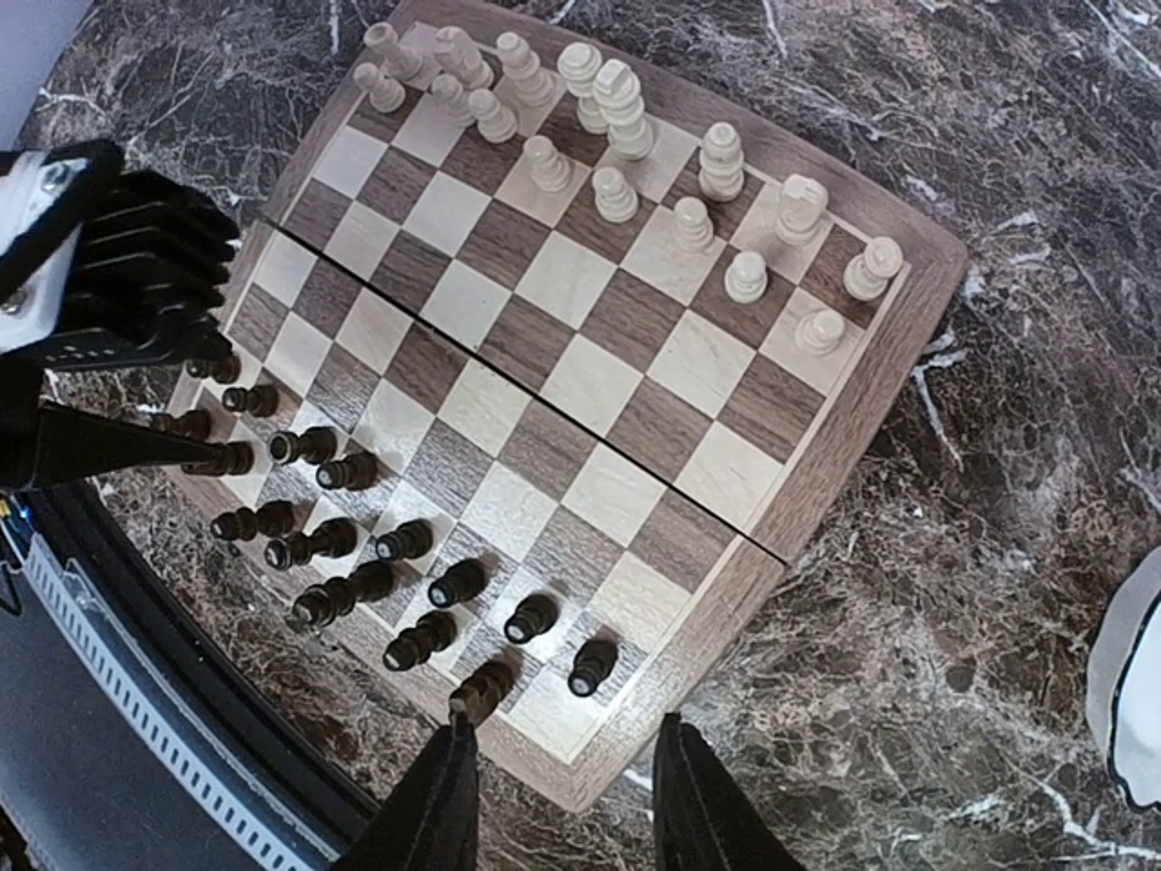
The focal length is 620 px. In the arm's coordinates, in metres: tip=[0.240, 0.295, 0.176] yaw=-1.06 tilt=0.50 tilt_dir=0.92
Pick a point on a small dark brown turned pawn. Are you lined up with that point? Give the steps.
Small dark brown turned pawn: pixel (594, 661)
Where the gripper would land: (647, 577)
Error right in the picture ≈ -0.018 m
Error up in the picture ≈ -0.031 m
Picture right, in the arm's axes = (cos(yaw), sin(yaw)) = (cos(-1.06), sin(-1.06)) = (0.489, -0.872)
Picture up, in the arm's axes = (-sin(yaw), cos(yaw)) = (0.872, 0.489)
Move = error right × picture right + error up × picture up = -0.018 × (0.489, -0.872) + (-0.031) × (0.872, 0.489) = (-0.036, 0.001) m
Goal = tip + move = (0.240, 0.295) + (-0.036, 0.001) = (0.204, 0.296) m
Distance to move = √((-0.036)² + 0.001²) = 0.036 m
Lined up (within 0.02 m)? 0.036 ≥ 0.02, so no
